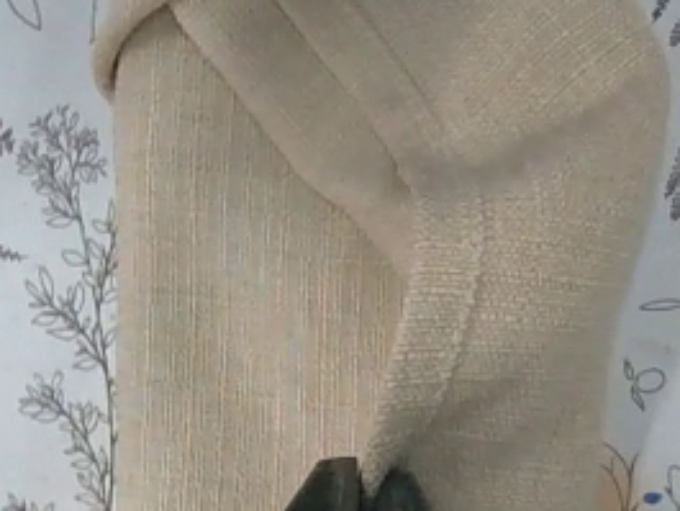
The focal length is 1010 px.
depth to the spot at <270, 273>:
18.9 cm
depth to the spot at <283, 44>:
18.7 cm
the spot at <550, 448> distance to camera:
14.8 cm
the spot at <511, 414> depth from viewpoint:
14.5 cm
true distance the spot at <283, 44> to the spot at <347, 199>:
3.0 cm
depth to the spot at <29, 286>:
20.8 cm
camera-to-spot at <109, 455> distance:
20.5 cm
